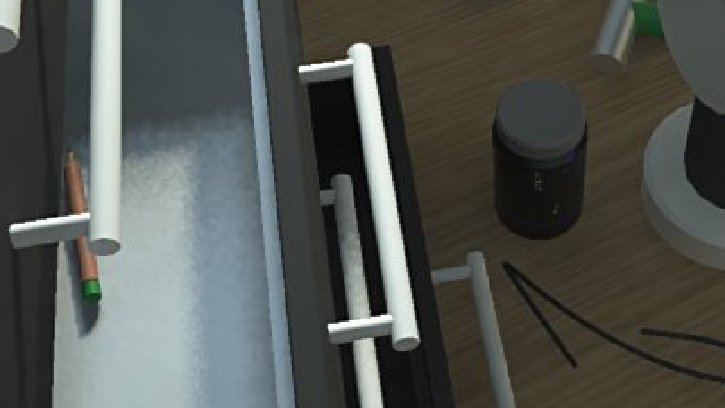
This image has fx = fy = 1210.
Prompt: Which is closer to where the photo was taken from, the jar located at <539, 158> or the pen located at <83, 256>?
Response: pen

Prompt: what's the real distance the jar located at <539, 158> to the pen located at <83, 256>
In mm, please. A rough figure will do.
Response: 293

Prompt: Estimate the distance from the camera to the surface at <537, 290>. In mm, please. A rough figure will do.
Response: 800

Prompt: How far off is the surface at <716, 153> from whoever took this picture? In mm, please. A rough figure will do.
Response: 743

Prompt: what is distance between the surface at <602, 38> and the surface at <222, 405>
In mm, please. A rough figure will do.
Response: 470

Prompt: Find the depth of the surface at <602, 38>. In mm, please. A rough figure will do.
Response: 888

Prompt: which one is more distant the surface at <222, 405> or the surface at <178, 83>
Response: surface at <178, 83>

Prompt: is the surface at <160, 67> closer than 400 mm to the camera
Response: No

